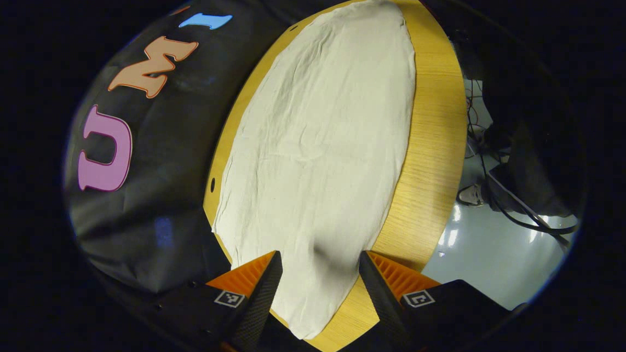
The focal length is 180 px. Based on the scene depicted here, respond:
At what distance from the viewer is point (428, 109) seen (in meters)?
0.117

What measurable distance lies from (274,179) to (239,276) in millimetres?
157

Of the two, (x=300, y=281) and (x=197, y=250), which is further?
(x=197, y=250)

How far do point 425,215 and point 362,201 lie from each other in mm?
56

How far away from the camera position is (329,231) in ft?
0.533

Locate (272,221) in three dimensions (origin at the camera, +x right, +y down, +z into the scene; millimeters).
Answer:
(-55, 70, 224)

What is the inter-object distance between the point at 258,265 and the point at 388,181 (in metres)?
0.130

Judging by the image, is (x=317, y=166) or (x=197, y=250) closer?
(x=317, y=166)

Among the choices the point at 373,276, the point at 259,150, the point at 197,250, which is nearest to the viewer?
the point at 373,276

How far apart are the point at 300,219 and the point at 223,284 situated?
0.119 meters

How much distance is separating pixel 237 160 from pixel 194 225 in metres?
0.437

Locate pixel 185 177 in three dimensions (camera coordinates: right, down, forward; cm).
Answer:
(-48.8, 0.1, 54.1)

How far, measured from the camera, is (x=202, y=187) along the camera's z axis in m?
0.608

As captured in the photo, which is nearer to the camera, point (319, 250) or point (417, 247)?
point (417, 247)

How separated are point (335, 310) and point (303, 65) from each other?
387mm

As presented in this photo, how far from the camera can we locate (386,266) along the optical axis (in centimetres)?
10.5

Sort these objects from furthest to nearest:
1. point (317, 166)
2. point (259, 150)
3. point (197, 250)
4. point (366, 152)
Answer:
point (197, 250), point (259, 150), point (317, 166), point (366, 152)

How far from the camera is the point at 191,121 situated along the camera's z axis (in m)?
0.515

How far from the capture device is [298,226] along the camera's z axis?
0.625 ft

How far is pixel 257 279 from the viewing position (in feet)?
0.316

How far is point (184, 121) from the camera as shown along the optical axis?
1.616ft

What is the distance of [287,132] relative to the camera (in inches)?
9.33

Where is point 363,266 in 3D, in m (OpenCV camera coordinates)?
(0.041, 0.086, 0.124)
